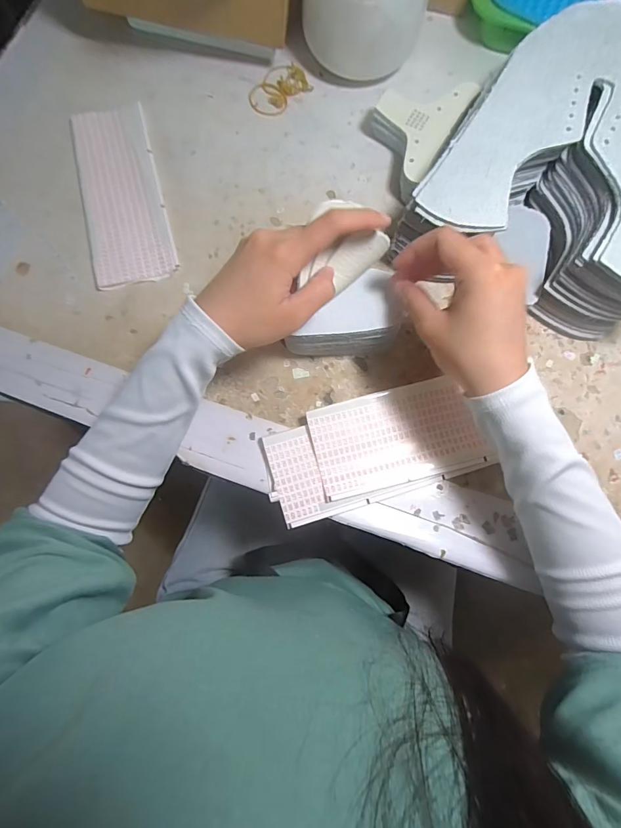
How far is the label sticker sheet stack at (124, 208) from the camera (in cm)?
41.0
